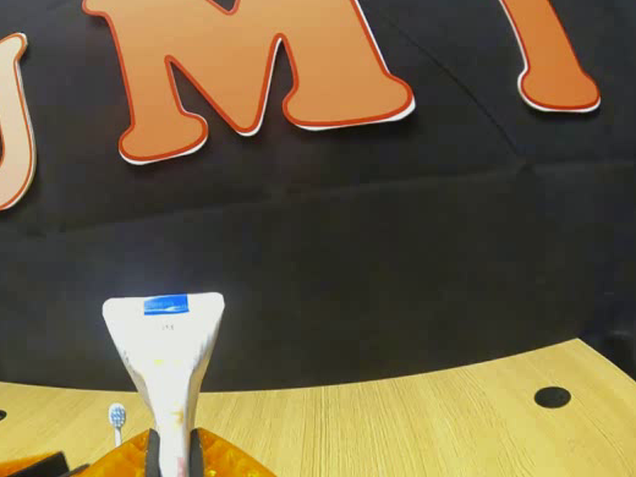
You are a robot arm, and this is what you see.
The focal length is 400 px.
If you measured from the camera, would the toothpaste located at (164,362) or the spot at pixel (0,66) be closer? The toothpaste located at (164,362).
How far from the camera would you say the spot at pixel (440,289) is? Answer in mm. 552 mm.
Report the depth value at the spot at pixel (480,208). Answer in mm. 522 mm.
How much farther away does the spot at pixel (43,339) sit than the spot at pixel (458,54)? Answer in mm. 86 mm.
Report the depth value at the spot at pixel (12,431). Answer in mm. 368 mm.
